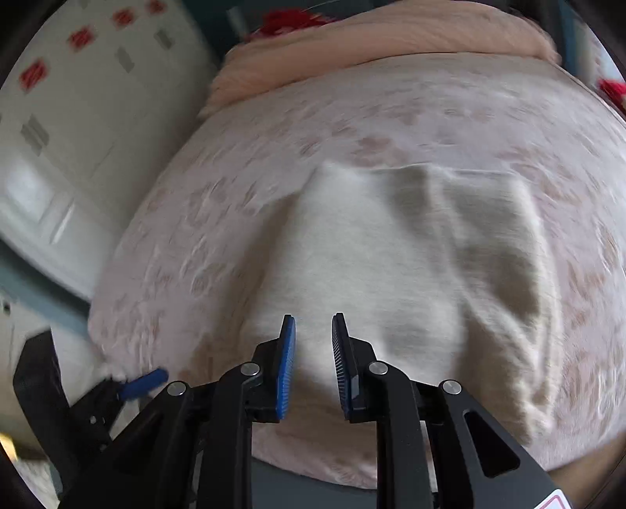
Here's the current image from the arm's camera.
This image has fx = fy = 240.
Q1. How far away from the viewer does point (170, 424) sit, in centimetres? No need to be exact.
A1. From the lens, point (170, 424) is about 5 centimetres away.

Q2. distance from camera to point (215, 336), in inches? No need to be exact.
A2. Seen from the camera, point (215, 336) lies at a depth of 11 inches.

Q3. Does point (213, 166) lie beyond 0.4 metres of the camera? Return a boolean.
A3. true

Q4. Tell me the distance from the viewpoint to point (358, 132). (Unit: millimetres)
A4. Along the camera's viewing axis, point (358, 132) is 374 millimetres out.

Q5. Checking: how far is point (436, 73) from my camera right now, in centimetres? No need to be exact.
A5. From the viewpoint of this photo, point (436, 73) is 46 centimetres away.

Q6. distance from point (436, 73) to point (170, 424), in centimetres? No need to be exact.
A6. The vector from point (436, 73) to point (170, 424) has a length of 80 centimetres.

